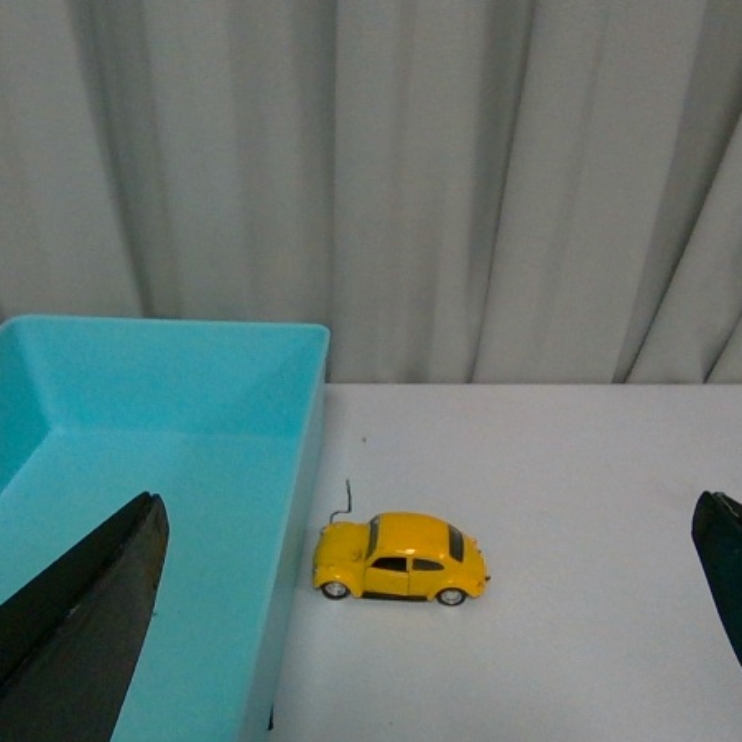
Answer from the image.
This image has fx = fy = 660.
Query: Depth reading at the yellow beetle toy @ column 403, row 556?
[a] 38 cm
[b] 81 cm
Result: [a] 38 cm
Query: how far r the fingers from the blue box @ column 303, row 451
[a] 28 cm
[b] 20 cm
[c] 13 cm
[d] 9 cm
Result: [a] 28 cm
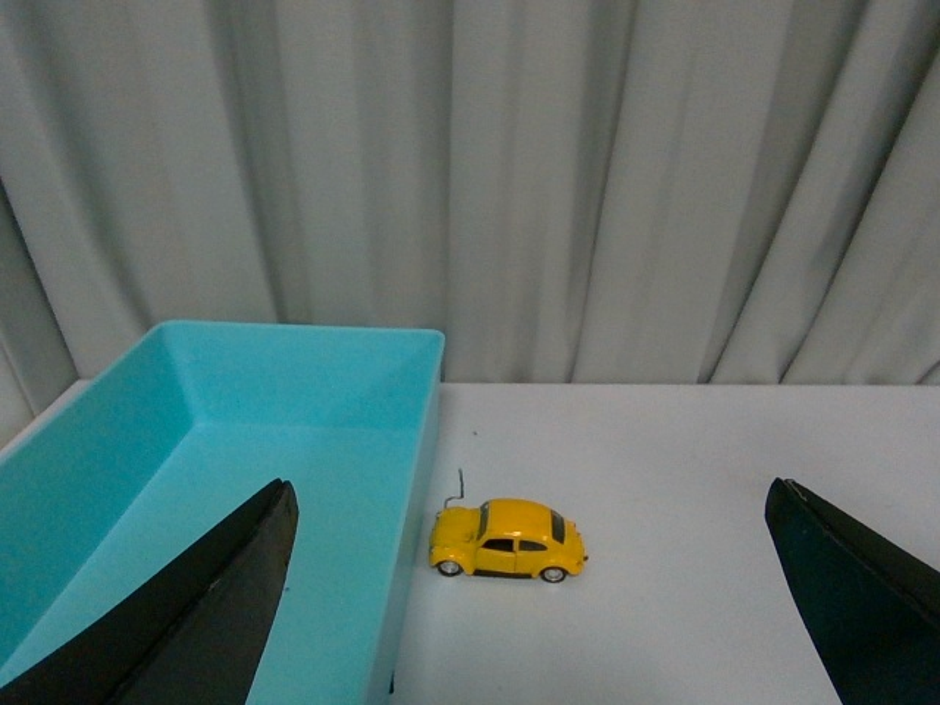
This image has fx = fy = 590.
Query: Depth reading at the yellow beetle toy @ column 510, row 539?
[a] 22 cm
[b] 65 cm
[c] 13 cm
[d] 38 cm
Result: [d] 38 cm
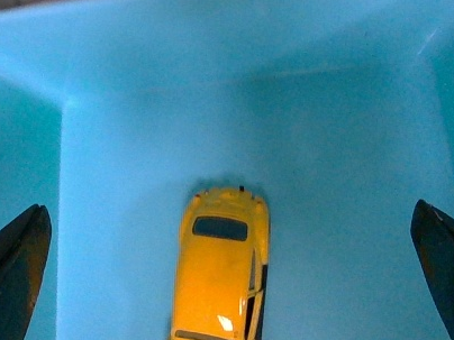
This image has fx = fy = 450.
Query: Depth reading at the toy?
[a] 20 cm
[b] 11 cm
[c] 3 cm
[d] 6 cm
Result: [a] 20 cm
